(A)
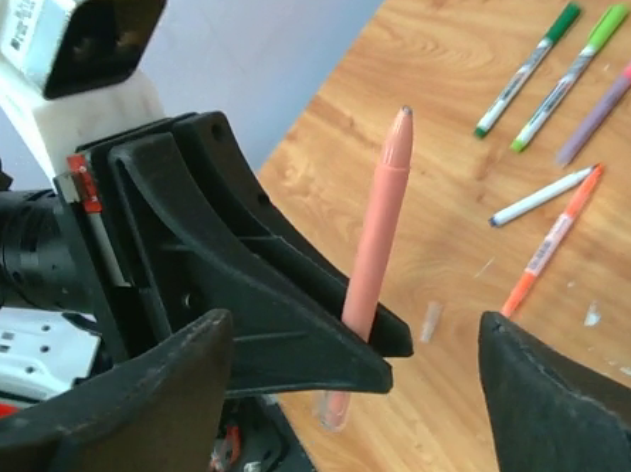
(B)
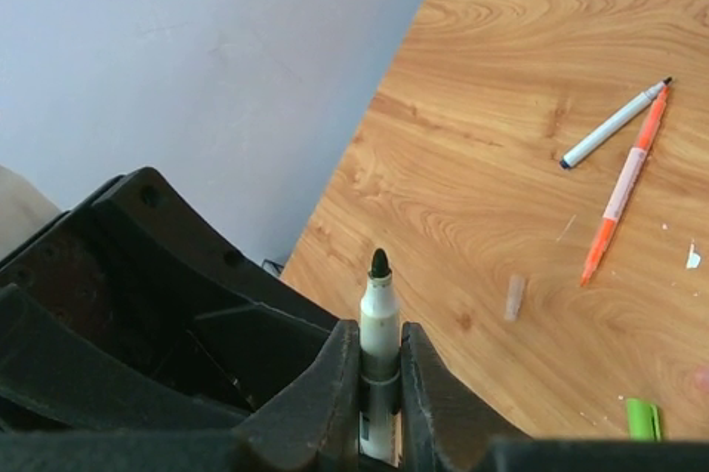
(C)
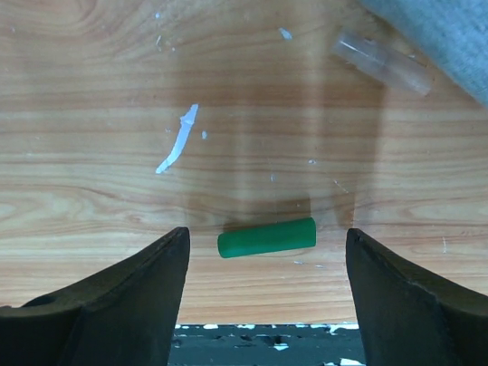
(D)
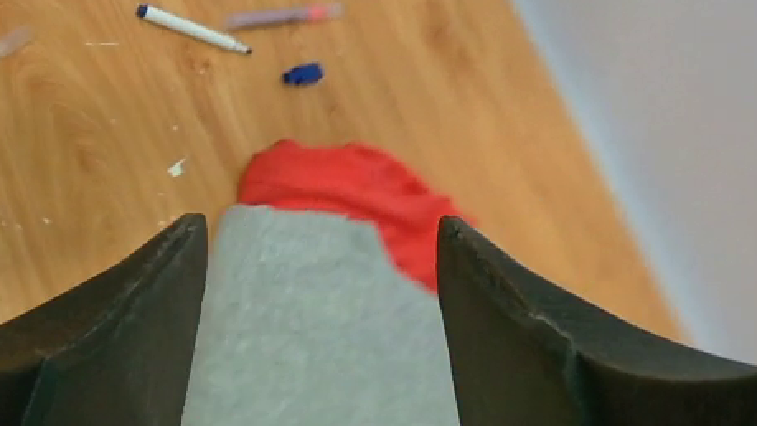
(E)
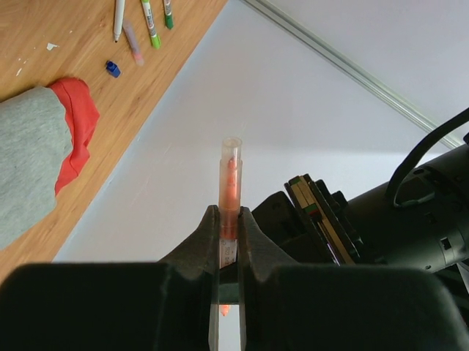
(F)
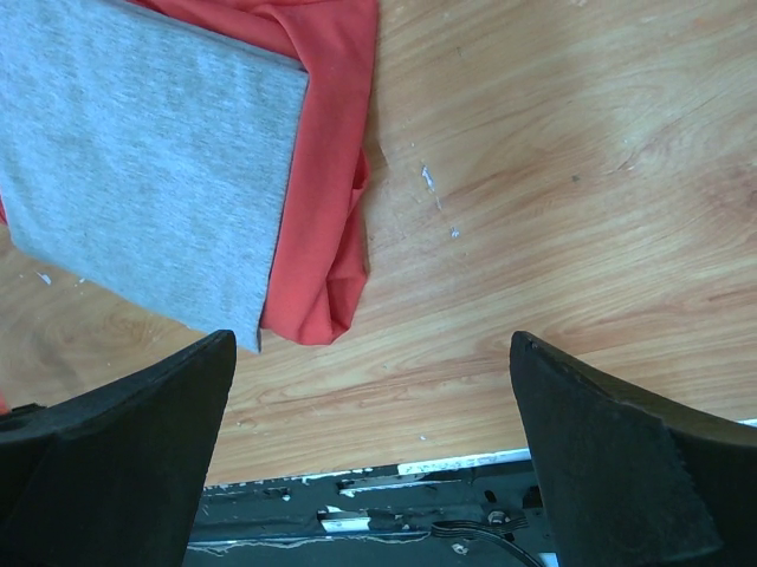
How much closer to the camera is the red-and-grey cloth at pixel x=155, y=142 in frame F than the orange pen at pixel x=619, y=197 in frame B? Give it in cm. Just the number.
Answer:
11.8
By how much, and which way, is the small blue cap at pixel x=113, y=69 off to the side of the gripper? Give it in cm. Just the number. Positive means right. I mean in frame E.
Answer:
-16.7
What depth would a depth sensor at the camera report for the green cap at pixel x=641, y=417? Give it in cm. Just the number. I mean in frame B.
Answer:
29.8
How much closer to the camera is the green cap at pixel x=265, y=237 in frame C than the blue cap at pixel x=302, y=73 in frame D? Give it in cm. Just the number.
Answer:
33.9
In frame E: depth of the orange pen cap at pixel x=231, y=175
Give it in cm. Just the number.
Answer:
12.0
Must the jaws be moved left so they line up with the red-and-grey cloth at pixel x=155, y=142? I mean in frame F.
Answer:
yes
